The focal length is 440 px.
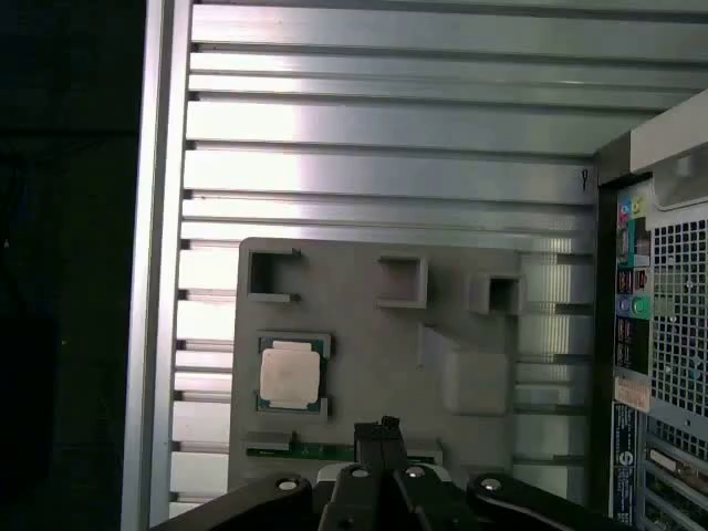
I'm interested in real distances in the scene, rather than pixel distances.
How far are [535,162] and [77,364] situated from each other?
4.168ft

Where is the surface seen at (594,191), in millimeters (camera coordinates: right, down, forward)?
(188, -61, 338)

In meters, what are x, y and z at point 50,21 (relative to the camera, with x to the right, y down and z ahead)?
(-0.828, -0.683, 1.193)

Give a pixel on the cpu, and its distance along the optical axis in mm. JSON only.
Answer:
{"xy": [291, 374], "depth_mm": 324}

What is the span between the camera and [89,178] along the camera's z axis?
3.929 feet

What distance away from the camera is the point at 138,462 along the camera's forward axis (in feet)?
1.123

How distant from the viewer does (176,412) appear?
34.5 centimetres

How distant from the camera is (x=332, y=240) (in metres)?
0.342

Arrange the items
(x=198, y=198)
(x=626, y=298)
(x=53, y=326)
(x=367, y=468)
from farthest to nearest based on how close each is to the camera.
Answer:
1. (x=53, y=326)
2. (x=198, y=198)
3. (x=626, y=298)
4. (x=367, y=468)

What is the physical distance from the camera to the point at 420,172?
34.9 centimetres

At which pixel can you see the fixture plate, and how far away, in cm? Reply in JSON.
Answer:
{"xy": [366, 333], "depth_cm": 33.9}

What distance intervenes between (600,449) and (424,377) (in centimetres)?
14.3

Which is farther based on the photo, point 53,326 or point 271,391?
point 53,326

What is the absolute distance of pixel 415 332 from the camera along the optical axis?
0.339 meters

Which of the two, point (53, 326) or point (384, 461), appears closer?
point (384, 461)

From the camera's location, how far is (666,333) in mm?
273

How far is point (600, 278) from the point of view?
0.328 meters

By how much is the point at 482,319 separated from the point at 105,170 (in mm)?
1198

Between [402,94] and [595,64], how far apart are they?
158mm
